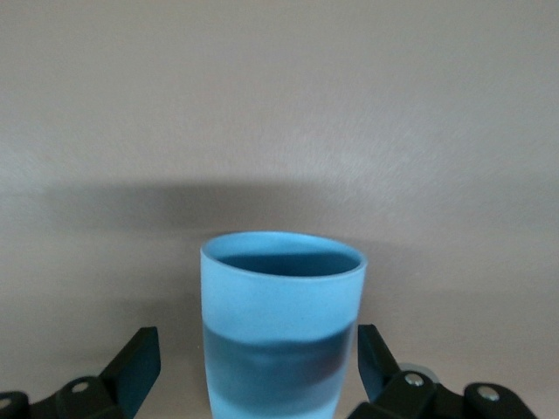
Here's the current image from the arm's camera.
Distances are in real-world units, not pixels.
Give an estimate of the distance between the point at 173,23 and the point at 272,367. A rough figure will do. 188 mm
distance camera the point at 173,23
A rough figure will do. 191 mm
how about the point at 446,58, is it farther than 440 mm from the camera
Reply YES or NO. NO
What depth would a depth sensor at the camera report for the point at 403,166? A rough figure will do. 194 mm
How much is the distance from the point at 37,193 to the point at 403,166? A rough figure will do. 215 mm
